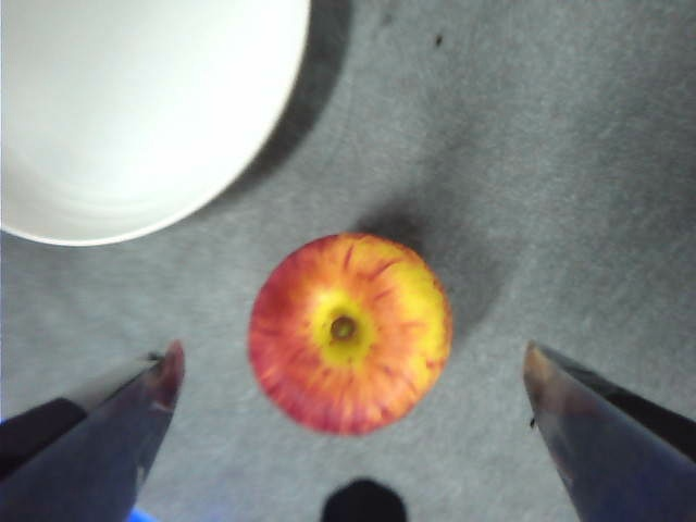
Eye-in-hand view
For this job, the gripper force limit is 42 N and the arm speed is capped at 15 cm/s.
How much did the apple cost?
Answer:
I can't tell the apple's price from the photo.
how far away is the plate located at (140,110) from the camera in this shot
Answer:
0.230 meters, roughly.
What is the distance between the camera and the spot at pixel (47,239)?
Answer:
That's 0.213 meters.
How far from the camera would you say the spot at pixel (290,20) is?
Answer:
0.206 meters, roughly.
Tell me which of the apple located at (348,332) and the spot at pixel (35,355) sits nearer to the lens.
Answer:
The apple located at (348,332) is closest.
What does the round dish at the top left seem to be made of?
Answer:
It looks like smooth plastic or glazed ceramic.
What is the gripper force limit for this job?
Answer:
The gripper force limit is 42 N.
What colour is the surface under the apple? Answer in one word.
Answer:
Grey
